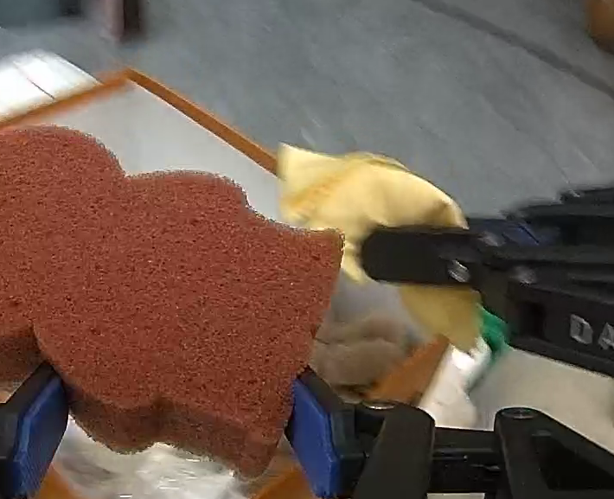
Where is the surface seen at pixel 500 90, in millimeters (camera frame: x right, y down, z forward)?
(546, -427, 1690)

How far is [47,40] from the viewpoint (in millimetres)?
1522

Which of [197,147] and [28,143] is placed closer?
[28,143]

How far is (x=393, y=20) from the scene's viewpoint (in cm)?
193.3

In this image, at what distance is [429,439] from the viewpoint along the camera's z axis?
0.097 metres

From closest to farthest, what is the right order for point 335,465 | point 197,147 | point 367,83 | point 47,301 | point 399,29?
point 335,465, point 47,301, point 197,147, point 367,83, point 399,29

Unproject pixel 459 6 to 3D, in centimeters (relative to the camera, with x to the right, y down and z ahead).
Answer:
(56.6, -84.0, 212.4)

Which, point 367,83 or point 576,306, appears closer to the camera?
point 576,306

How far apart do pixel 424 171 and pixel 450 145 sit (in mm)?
141

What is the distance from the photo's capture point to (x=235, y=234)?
14.3cm

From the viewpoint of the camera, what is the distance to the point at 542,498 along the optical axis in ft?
0.240

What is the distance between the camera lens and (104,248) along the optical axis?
133 millimetres

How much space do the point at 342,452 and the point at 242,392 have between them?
0.026m

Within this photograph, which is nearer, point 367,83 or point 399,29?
point 367,83

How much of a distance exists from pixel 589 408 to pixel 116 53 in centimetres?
138.3

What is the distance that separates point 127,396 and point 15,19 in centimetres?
173.3

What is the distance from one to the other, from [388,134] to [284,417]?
133.2 cm

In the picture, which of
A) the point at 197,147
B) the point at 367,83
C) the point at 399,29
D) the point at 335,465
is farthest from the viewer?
the point at 399,29

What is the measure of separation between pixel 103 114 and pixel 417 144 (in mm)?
1056

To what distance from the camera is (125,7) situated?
1.464m

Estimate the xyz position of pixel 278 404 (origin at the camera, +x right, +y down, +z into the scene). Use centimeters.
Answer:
(-0.5, 3.0, 12.4)

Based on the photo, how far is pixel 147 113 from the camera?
44.1 cm

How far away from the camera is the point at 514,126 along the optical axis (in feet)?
5.072
